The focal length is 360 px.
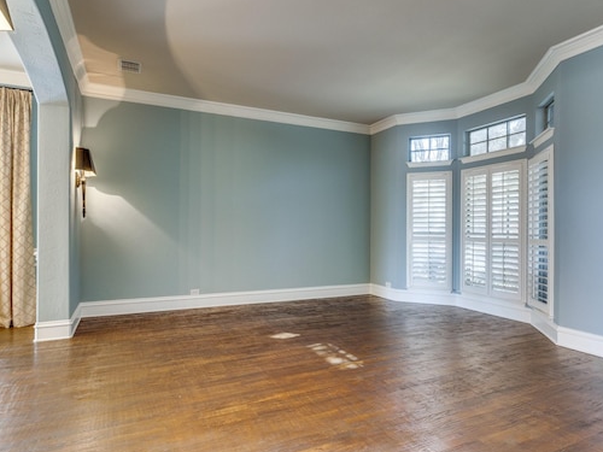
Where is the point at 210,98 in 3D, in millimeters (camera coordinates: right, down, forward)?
(-1335, -1859, 5262)

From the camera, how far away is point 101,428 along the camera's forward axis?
2.11 meters

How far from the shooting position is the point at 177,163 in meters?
5.23

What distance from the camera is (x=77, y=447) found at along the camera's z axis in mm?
1918

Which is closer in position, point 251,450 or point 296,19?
point 251,450

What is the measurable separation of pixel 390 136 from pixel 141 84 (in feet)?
13.2

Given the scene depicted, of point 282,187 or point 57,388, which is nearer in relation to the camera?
point 57,388

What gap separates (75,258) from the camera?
410 cm

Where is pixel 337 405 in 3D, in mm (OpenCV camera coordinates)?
(241, 1241, 2497)

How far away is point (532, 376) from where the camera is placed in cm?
312

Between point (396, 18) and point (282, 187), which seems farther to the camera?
point (282, 187)

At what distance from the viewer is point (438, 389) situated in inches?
110

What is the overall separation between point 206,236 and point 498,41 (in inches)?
168

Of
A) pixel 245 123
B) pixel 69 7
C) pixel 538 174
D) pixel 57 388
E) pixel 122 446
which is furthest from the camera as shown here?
pixel 245 123

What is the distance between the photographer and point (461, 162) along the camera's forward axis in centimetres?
582

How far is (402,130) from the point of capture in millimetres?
6268

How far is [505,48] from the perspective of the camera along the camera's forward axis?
4.02m

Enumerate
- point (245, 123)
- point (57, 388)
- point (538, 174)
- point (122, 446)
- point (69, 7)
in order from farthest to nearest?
point (245, 123) → point (538, 174) → point (69, 7) → point (57, 388) → point (122, 446)

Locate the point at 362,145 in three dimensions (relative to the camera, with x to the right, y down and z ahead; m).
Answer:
(1.10, -1.48, 6.78)

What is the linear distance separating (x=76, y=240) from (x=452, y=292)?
17.8ft

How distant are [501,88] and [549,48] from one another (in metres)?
1.04

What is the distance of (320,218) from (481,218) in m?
2.47

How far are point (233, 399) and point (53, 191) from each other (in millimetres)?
2837
